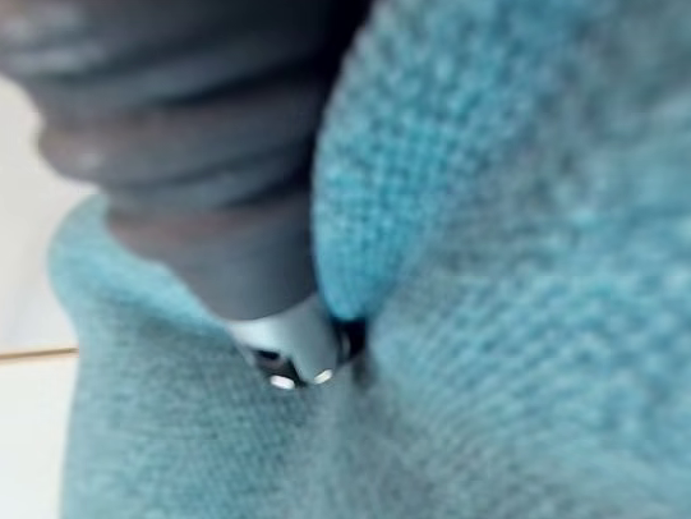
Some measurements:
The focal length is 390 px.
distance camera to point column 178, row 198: 0.062 m.
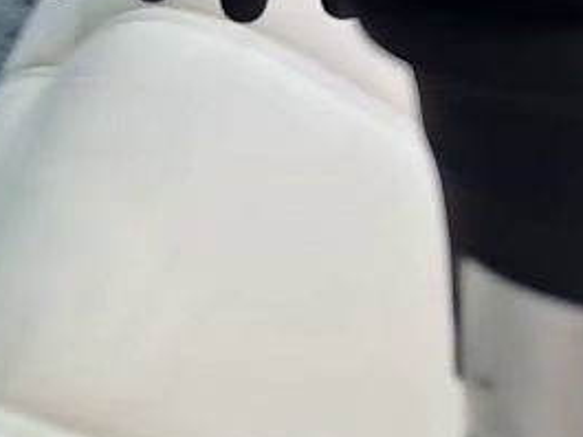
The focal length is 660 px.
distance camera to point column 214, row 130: 0.241 m.
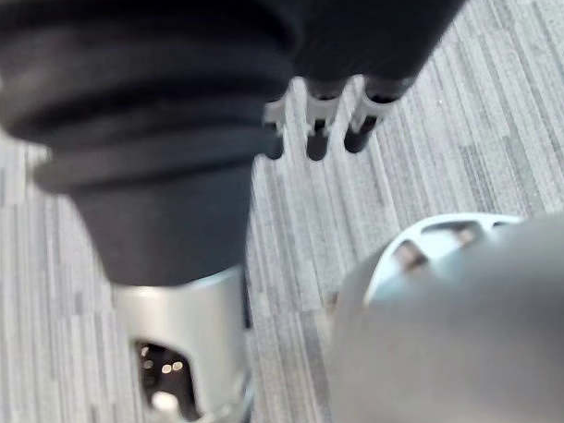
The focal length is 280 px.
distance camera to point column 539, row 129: 0.507 m.
